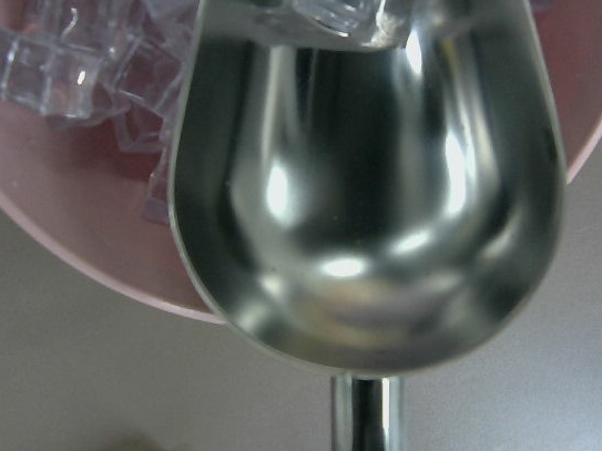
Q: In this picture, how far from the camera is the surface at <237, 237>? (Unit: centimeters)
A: Depth: 13.6 cm.
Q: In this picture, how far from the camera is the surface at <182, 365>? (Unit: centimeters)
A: Depth: 27.8 cm.
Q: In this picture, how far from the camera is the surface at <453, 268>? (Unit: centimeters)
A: Depth: 13.8 cm.
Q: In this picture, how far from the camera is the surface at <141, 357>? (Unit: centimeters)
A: Depth: 27.4 cm.
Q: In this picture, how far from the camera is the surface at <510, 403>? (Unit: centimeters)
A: Depth: 30.4 cm.
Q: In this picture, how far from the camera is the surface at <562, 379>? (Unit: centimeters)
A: Depth: 30.1 cm.
